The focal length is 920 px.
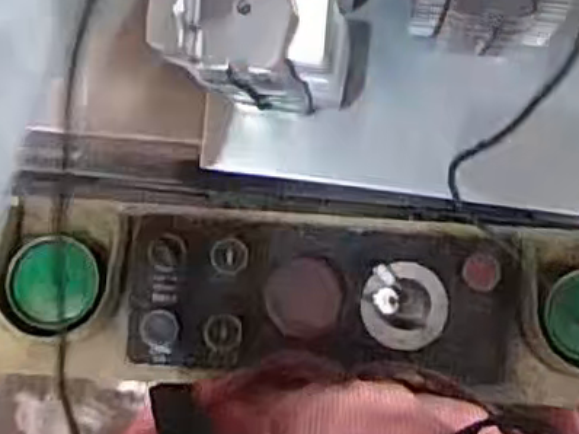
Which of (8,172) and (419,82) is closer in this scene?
(8,172)

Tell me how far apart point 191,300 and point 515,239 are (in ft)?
0.88

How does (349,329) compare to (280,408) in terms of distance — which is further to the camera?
(349,329)

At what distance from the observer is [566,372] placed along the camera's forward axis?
730 millimetres

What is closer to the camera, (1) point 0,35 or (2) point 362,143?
(1) point 0,35

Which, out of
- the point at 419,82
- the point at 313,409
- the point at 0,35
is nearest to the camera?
the point at 0,35

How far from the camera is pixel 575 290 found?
27.48 inches

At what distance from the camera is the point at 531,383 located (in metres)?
0.73

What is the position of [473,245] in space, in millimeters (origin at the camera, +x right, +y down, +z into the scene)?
(149, 23, 740)

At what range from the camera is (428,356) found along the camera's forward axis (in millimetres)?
734

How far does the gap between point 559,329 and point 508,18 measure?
268mm

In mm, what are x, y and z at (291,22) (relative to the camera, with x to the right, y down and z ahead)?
(1, -95, 450)

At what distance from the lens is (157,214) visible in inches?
29.21

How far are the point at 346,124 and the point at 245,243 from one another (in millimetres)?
160

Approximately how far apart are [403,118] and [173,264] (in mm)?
231

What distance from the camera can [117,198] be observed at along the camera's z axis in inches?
30.22

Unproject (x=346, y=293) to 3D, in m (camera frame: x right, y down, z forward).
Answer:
(0.046, 0.061, 0.733)

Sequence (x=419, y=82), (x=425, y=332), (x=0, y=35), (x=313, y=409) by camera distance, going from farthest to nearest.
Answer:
(x=425, y=332) > (x=419, y=82) > (x=313, y=409) > (x=0, y=35)

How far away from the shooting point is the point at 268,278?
0.73 metres

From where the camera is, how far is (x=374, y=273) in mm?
732

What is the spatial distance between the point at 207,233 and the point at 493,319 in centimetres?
24.1

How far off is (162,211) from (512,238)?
0.939 ft

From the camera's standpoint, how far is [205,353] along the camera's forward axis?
734 millimetres
